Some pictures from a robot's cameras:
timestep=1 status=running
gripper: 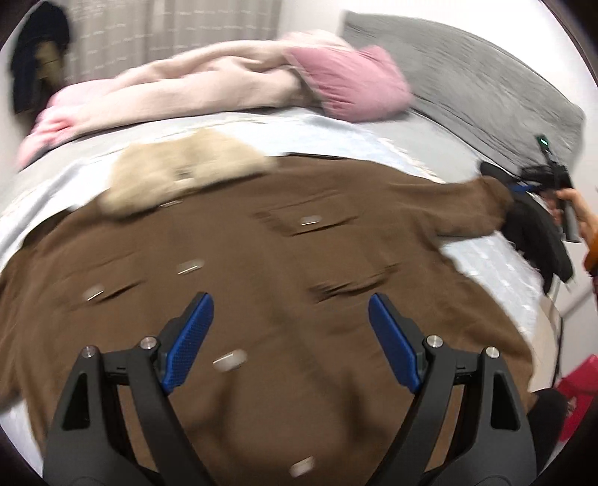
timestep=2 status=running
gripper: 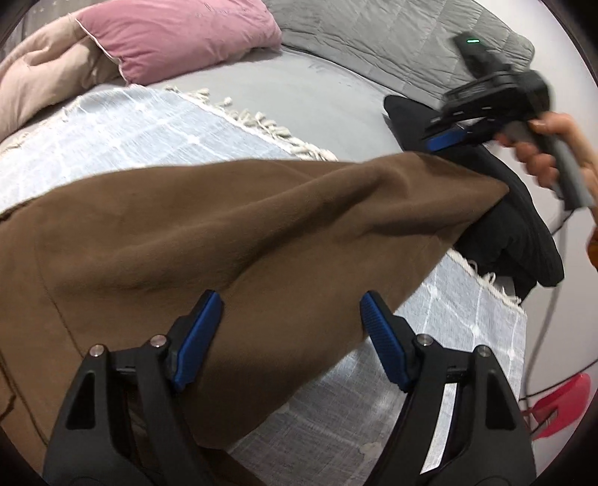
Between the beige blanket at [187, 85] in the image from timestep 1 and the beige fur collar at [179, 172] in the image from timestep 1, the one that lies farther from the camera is the beige blanket.
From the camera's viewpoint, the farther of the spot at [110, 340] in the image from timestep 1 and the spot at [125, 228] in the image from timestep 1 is the spot at [125, 228] in the image from timestep 1.
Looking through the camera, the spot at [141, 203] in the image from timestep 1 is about 9.7 inches away.
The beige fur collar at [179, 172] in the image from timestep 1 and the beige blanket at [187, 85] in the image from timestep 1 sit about 18.9 inches from each other.
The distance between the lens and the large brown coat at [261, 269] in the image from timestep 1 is 8.9 inches.
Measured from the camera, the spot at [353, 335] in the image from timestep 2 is 4.9 inches away.
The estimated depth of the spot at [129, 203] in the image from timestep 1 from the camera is 9.4 inches.
